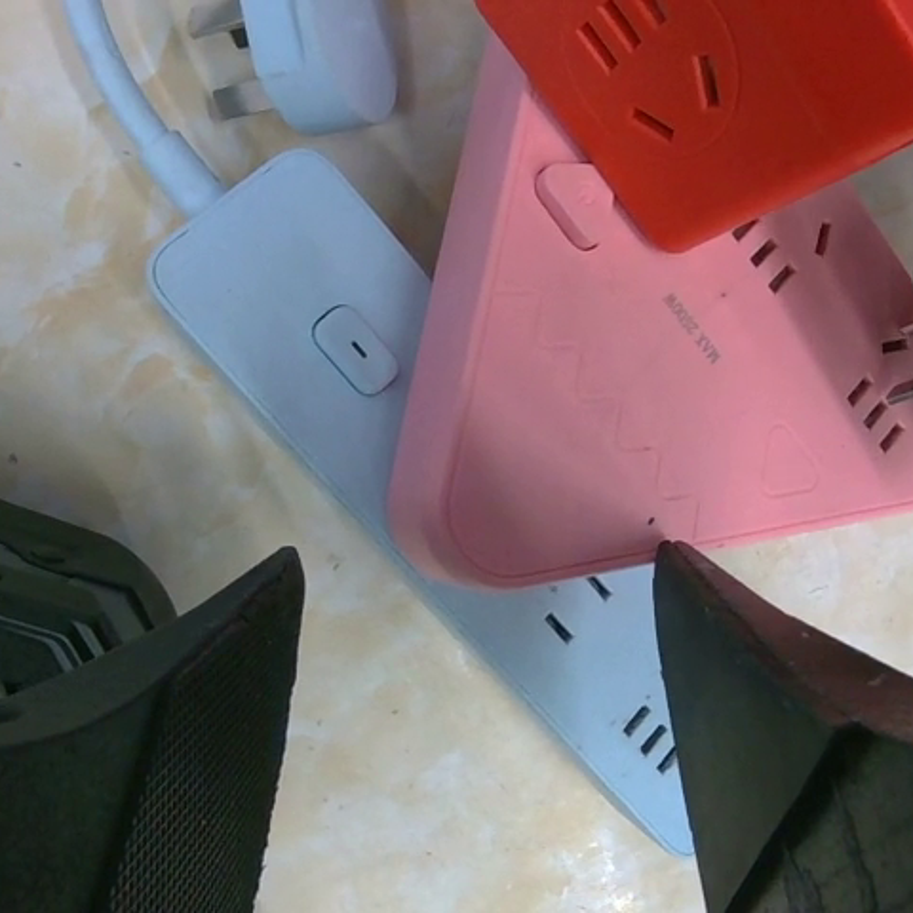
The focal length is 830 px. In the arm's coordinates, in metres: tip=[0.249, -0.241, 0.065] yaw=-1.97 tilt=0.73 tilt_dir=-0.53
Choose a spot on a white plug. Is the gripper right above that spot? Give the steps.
White plug: pixel (316, 42)
Where the gripper would land: (483, 563)
Offset right in the picture ≈ -0.029 m
Offset up in the picture ≈ 0.093 m
Picture right, in the arm's axes = (cos(yaw), sin(yaw)) = (cos(-1.97), sin(-1.97)) = (-0.389, -0.921)
Picture up, in the arm's axes = (-sin(yaw), cos(yaw)) = (0.921, -0.389)
Move = offset right * picture right + offset up * picture up = -0.029 * (-0.389, -0.921) + 0.093 * (0.921, -0.389) = (0.097, -0.009) m
Target = tip + move = (0.249, -0.241) + (0.097, -0.009) = (0.346, -0.250) m
Distance to move = sqrt(0.097^2 + (-0.009)^2) = 0.097 m
Lined up (within 0.02 m)? 0.097 >= 0.02, so no
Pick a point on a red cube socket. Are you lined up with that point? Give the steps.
Red cube socket: pixel (729, 103)
Where the gripper would land: (483, 563)
Offset right in the picture ≈ 0.031 m
Offset up in the picture ≈ 0.073 m
Picture right, in the arm's axes = (cos(yaw), sin(yaw)) = (cos(-1.97), sin(-1.97)) = (-0.389, -0.921)
Picture up, in the arm's axes = (-sin(yaw), cos(yaw)) = (0.921, -0.389)
Move = offset right * picture right + offset up * picture up = 0.031 * (-0.389, -0.921) + 0.073 * (0.921, -0.389) = (0.055, -0.057) m
Target = tip + move = (0.249, -0.241) + (0.055, -0.057) = (0.304, -0.298) m
Distance to move = sqrt(0.055^2 + (-0.057)^2) = 0.079 m
Lined up (within 0.02 m)? 0.079 >= 0.02, so no
